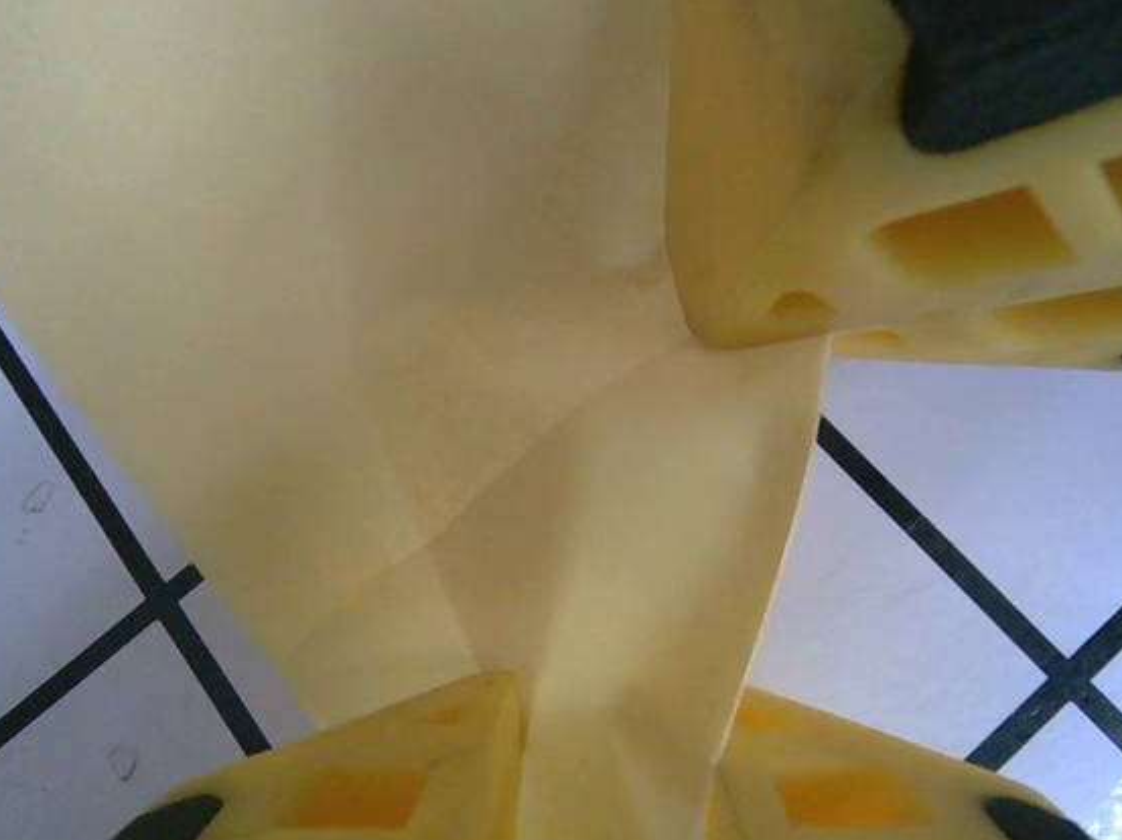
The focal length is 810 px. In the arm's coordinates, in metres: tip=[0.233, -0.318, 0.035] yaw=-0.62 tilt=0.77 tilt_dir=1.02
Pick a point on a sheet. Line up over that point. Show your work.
Sheet: at (347, 238)
Where the gripper would land: (608, 707)
Error right in the image ≈ -0.046 m
Error up in the image ≈ 0.078 m
Image right, in the arm's axes = (cos(yaw), sin(yaw)) = (cos(-0.62), sin(-0.62)) = (0.814, -0.581)
Image up, in the arm's axes = (-sin(yaw), cos(yaw)) = (0.581, 0.814)
Move = error right · image right + error up · image up = -0.046 · (0.814, -0.581) + 0.078 · (0.581, 0.814) = (0.008, 0.090) m
Goal = tip + move = (0.233, -0.318) + (0.008, 0.090) = (0.241, -0.228) m
Distance to move = √(0.008² + 0.090²) = 0.090 m
Already lined up (within 0.02 m)? 0.090 ≥ 0.02, so no
